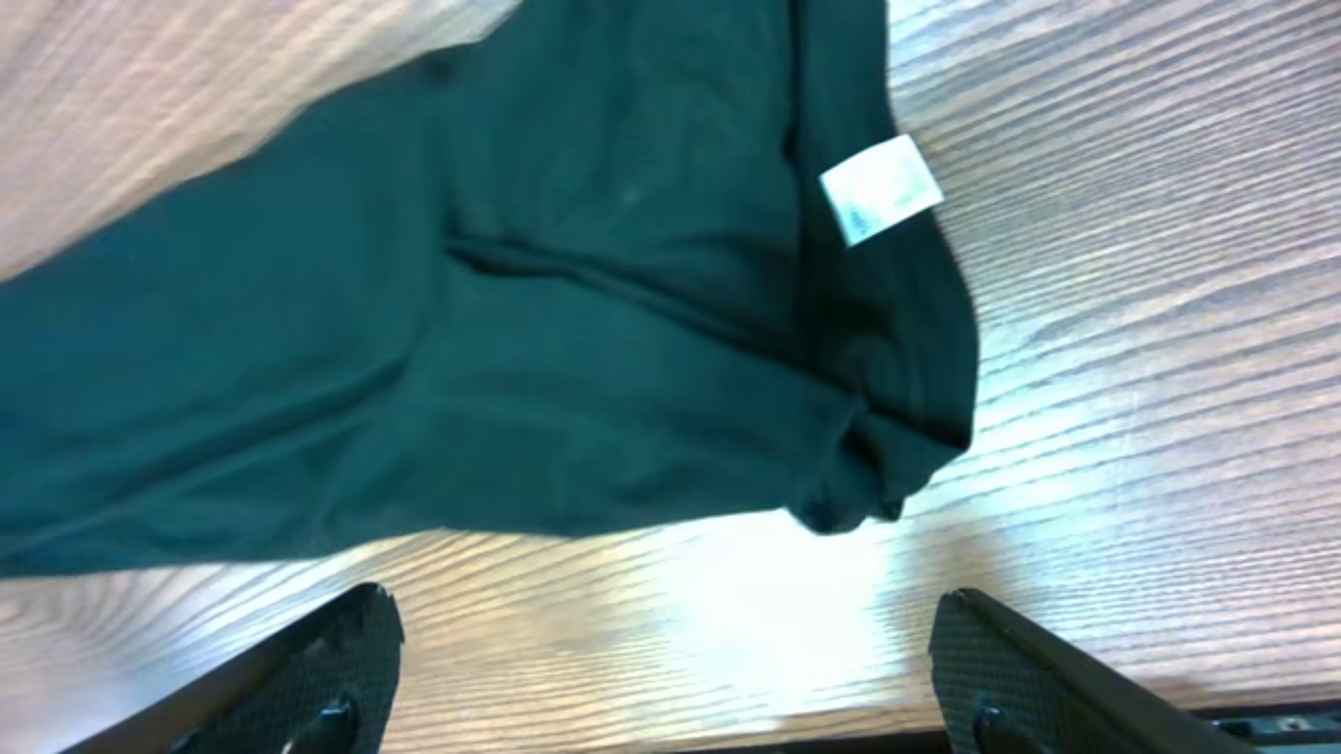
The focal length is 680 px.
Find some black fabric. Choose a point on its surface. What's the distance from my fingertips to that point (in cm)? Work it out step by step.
Where the fingertips would meet: pixel (662, 623), depth ≈ 9.5 cm
Black fabric: pixel (506, 315), depth ≈ 25.1 cm
Ahead = object depth − fingertip depth = 25.1 − 9.5 = 15.6 cm
Right of the fingertips ≈ -5.8 cm
Down from the fingertips ≈ -5.7 cm
Distance = √(ahead² + right² + down²) = √(15.6² + (-5.8)² + (-5.7)²) = 17.6 cm
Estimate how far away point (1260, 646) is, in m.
0.278
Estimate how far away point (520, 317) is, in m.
0.250
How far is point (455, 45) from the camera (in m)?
0.244
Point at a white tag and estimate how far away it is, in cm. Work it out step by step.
Location: (883, 189)
Edges: (834, 209), (924, 164)
Size in the image = √((924 − 834)² + (209 − 164)²) = 101 px
True size ≈ 3.2 cm
Distance from the camera = focal length × true size / size in the image = 680 × 3.2 / 101 = 21.5 cm
